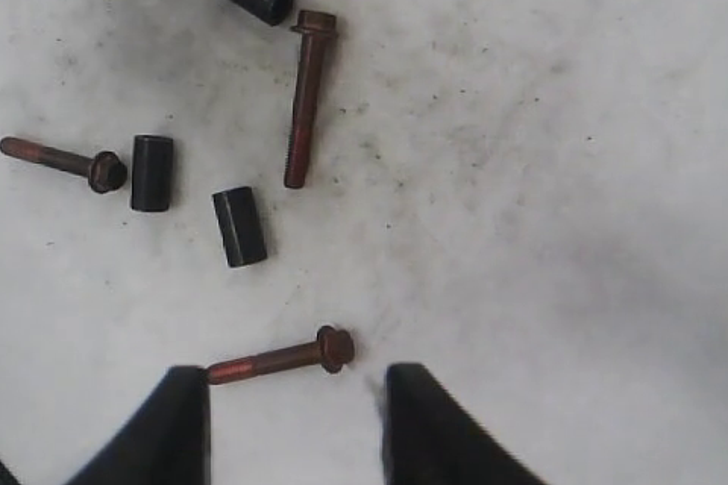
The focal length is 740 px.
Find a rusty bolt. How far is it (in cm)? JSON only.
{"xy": [316, 28], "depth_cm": 29.5}
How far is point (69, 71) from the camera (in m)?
0.360
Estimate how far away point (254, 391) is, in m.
0.342
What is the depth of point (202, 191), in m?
0.340
